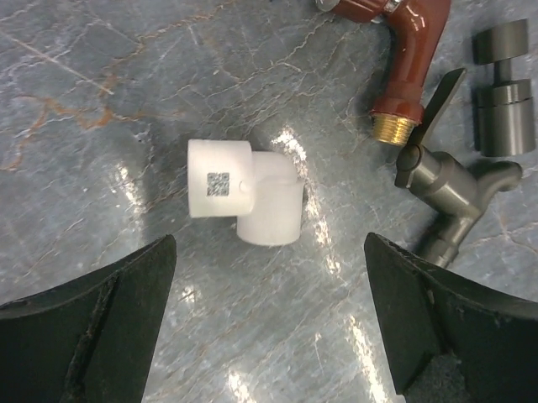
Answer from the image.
> How far to the left or right of where the gripper is pointing is the reddish-brown tap at 417,21? Don't use digits.
Right: seven centimetres
> Could you tell me how far to the left or right the grey tap at 434,176 is from the fingers? Don't use digits.
Right: nine centimetres
> tcp to the grey tap at 434,176 along the approach axis, how far
Don't use digits.
Four centimetres
> Quick one: fingertip distance to the white elbow fitting? Don't use digits.
Three centimetres
> From the tips of the fingers, how far forward along the approach axis is the reddish-brown tap at 417,21? Don't use digits.
Nine centimetres
